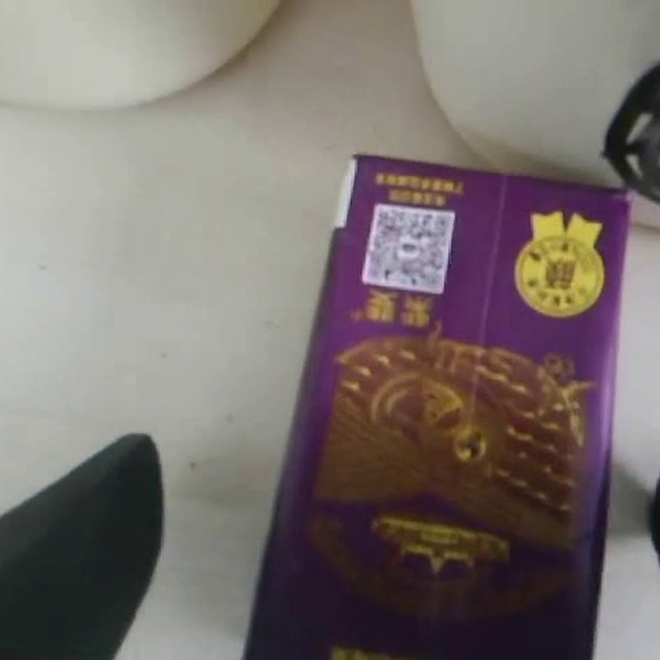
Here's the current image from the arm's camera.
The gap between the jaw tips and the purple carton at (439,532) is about 0.020 metres.
